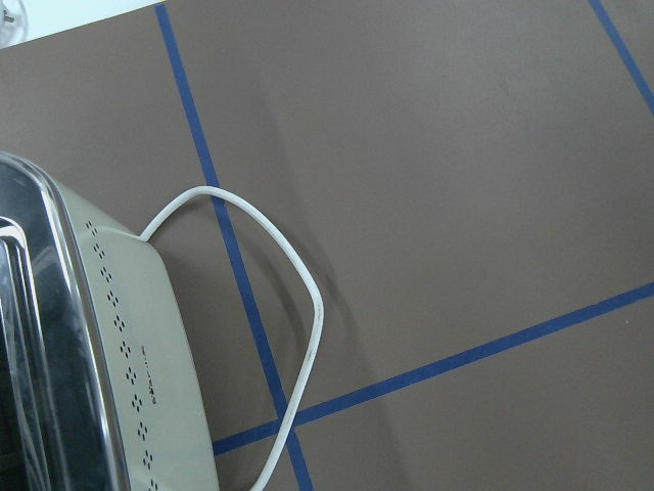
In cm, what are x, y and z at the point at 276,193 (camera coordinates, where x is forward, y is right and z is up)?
(41.3, -4.4, 4.7)

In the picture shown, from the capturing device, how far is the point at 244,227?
0.405 m

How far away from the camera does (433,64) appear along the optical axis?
1.453ft

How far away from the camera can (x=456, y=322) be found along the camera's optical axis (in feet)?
1.276

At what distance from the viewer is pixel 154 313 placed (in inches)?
11.88

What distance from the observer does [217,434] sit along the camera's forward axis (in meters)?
0.368

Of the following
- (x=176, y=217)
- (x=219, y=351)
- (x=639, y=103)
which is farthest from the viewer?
(x=639, y=103)

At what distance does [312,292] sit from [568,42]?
0.342m

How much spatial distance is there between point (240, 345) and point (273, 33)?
29.0 cm

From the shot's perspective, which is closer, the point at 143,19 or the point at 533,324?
the point at 533,324

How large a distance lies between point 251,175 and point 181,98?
10.0cm

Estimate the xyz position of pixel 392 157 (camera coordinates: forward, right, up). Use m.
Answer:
(0.422, 0.059, 0.080)

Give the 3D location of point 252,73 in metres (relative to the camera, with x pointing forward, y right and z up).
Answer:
(0.439, -0.069, 0.161)

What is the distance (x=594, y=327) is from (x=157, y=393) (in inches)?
13.30

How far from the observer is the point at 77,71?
43.8 centimetres

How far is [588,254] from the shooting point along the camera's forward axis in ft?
1.322

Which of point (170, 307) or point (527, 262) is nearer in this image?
point (170, 307)

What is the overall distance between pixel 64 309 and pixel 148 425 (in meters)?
0.074

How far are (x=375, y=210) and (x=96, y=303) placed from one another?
248 millimetres

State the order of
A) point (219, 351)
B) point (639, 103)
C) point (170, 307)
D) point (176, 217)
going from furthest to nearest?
point (639, 103) > point (176, 217) > point (219, 351) > point (170, 307)

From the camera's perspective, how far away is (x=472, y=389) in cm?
37.7

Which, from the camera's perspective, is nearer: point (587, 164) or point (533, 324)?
point (533, 324)

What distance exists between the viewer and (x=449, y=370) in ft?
1.248
